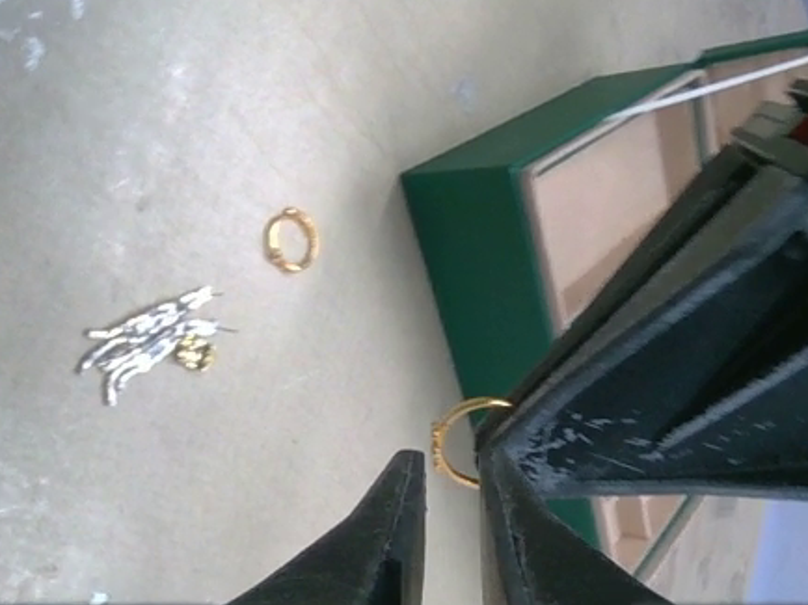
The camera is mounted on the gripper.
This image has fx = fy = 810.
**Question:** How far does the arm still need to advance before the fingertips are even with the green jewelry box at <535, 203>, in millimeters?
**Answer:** 162 millimeters.

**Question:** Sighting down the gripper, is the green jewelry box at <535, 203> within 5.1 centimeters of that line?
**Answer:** No.

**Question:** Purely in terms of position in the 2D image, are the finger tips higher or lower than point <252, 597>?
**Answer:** Higher.

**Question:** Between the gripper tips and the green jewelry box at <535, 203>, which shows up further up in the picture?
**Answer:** The green jewelry box at <535, 203>.

